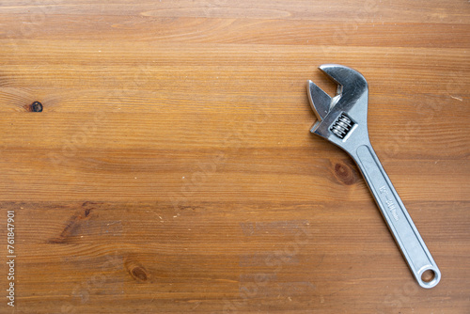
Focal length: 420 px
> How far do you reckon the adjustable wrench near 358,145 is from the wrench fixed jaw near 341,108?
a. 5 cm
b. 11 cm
a
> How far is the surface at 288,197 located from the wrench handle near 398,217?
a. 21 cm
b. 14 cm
b
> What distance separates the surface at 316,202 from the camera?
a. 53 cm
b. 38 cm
a
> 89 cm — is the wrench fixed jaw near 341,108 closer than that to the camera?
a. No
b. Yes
b
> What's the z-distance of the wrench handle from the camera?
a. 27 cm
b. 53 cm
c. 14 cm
b
